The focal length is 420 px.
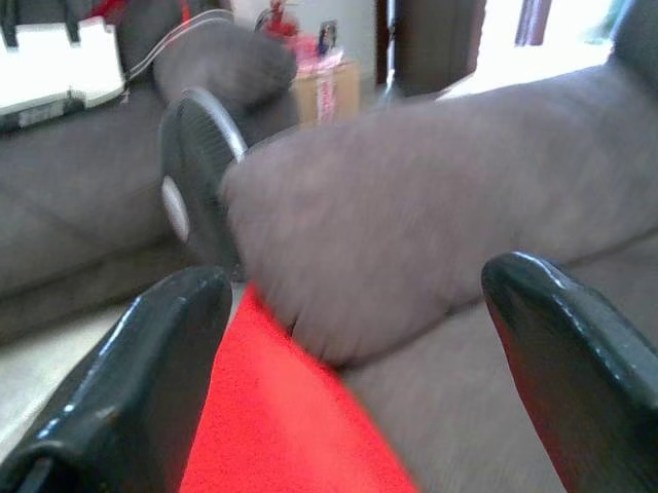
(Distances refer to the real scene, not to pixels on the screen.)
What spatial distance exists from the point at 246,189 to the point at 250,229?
47 mm

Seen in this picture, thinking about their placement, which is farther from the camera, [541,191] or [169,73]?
[169,73]

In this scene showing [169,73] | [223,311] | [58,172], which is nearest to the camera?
[223,311]

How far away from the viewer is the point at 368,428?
343 mm

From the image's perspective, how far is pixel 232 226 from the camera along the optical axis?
443mm

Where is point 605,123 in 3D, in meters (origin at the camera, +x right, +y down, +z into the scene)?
(0.340, -0.142, 0.502)

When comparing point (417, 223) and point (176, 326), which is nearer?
point (176, 326)

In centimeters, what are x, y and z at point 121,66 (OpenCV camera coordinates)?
(-52.5, -44.5, 105.4)

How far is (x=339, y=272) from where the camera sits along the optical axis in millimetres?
374

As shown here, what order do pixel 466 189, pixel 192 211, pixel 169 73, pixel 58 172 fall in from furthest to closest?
pixel 169 73 > pixel 58 172 > pixel 192 211 > pixel 466 189

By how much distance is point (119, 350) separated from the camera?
0.202ft

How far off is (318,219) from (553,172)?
0.272 metres

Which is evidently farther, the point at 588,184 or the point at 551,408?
the point at 588,184

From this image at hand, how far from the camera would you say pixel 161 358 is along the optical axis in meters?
0.064

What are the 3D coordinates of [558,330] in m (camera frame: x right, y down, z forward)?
(0.040, 0.016, 0.072)

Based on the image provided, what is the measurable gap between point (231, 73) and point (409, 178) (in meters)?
0.557

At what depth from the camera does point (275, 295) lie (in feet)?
1.282

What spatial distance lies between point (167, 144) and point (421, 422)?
1.966ft

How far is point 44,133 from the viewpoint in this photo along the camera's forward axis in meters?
0.867

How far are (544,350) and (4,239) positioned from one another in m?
0.969

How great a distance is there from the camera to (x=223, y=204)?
18.45 inches

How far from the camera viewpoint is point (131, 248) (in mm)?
905

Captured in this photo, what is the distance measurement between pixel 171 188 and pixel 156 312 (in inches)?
25.75
